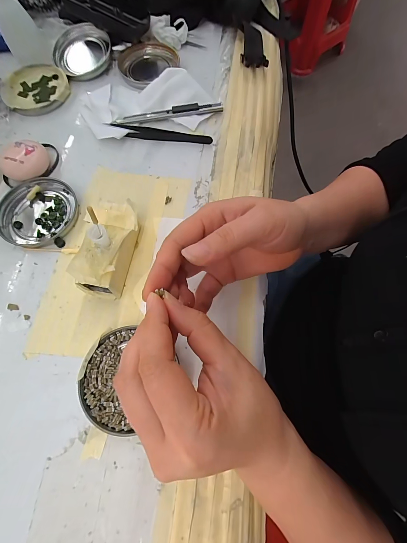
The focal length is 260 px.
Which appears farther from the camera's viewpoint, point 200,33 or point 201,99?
point 200,33

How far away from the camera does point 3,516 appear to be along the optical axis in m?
0.187

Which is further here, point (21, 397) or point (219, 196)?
point (219, 196)

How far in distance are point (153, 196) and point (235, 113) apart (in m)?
0.144

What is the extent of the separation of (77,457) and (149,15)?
19.21 inches

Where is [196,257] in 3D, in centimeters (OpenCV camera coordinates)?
(-0.4, -0.8, 15.6)

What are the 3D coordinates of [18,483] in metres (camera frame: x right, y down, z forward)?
(-0.137, 0.157, 0.193)

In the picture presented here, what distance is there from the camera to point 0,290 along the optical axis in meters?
0.244

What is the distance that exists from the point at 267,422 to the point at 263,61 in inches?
15.25

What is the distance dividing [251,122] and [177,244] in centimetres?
21.0

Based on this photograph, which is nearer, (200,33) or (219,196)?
(219,196)

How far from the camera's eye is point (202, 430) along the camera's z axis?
0.118 meters

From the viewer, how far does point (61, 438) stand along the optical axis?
203 mm

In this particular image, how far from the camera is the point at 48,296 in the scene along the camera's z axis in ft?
0.793

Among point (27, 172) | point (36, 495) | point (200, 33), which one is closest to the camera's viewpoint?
point (36, 495)

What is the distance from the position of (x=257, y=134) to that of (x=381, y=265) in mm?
194

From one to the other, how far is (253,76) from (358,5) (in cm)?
186.1

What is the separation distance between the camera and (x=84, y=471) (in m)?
0.195

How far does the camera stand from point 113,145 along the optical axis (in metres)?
0.298

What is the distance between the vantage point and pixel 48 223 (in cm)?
26.6

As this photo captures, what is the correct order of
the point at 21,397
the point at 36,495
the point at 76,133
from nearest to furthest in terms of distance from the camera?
the point at 36,495 → the point at 21,397 → the point at 76,133

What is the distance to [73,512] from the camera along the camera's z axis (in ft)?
0.612

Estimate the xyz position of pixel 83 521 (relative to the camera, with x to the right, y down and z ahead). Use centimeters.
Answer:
(-8.6, 17.8, 18.5)
